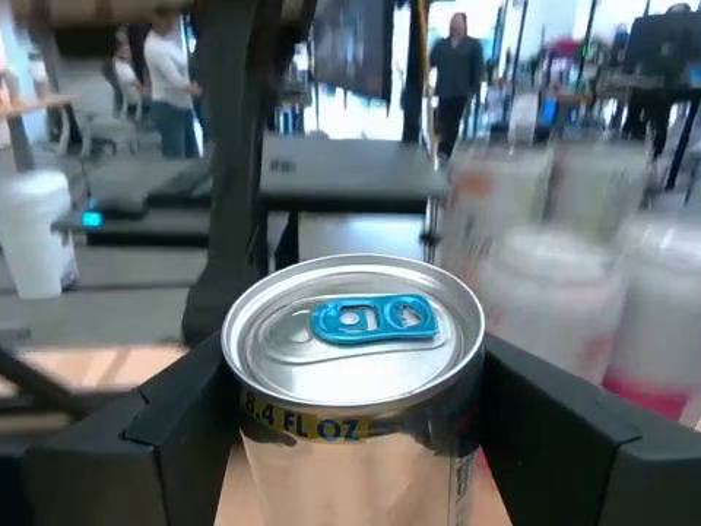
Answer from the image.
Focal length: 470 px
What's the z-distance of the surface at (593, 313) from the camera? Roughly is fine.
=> About 0.2 m from the camera.
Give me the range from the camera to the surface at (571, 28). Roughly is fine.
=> Roughly 4.0 m.
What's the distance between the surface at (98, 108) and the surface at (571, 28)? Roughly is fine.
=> I'd say 4.0 m.
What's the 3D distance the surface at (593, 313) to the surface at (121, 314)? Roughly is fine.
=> Just about 2.4 m.
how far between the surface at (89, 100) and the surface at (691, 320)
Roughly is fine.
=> Looks like 4.5 m.
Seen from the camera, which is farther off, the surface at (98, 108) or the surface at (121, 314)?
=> Probably the surface at (98, 108).
